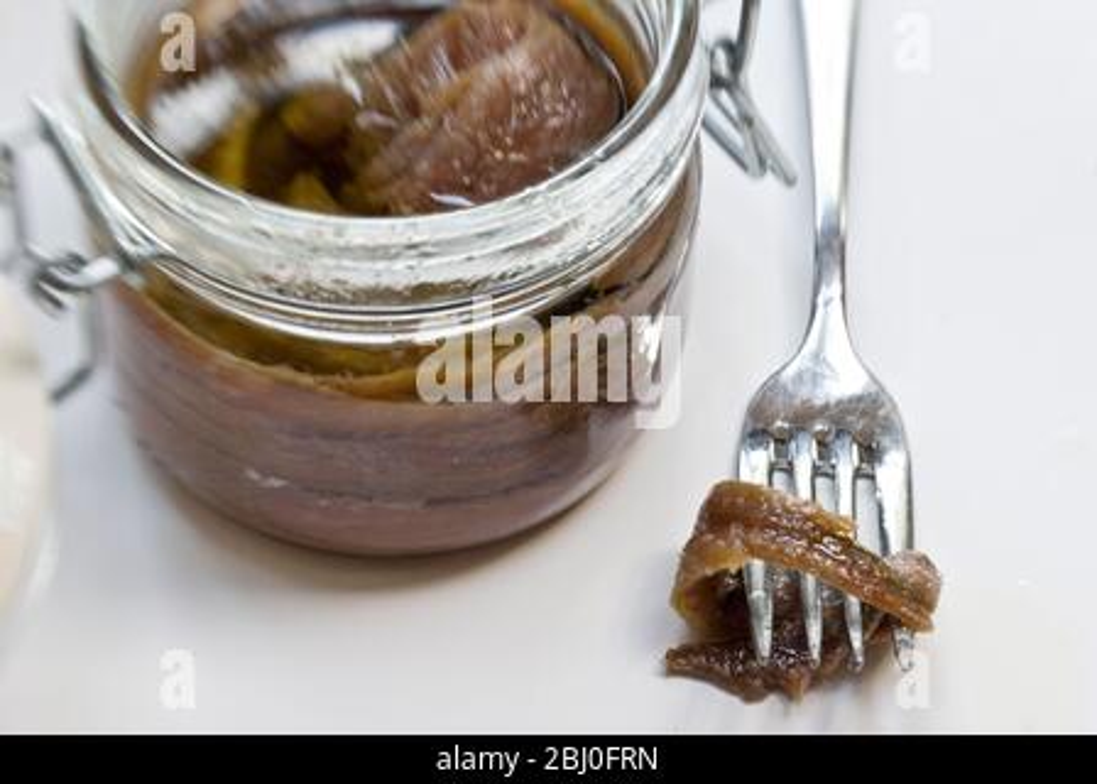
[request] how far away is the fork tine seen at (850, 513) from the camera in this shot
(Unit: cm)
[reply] Roughly 44 centimeters
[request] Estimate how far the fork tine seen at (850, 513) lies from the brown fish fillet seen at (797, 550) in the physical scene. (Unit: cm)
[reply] Roughly 2 centimeters
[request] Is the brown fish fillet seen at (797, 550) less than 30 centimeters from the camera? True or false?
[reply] False
